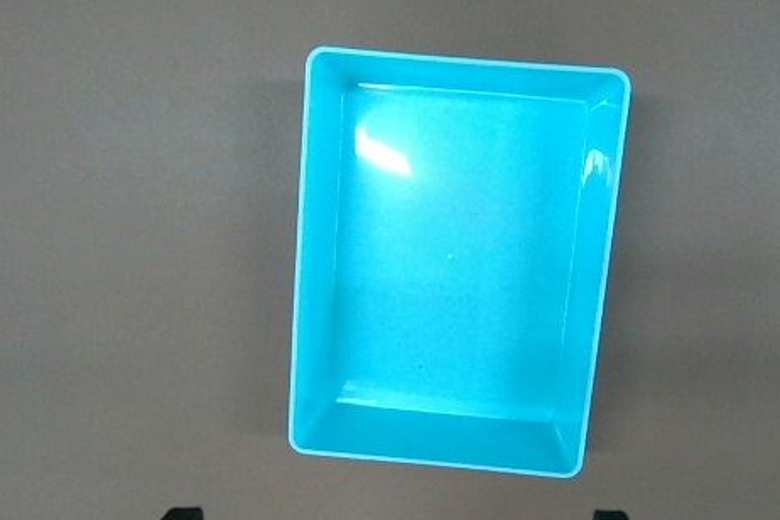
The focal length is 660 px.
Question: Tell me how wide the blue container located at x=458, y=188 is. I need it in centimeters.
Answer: 24.3 cm.

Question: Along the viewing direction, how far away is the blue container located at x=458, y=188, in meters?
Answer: 0.594 m.

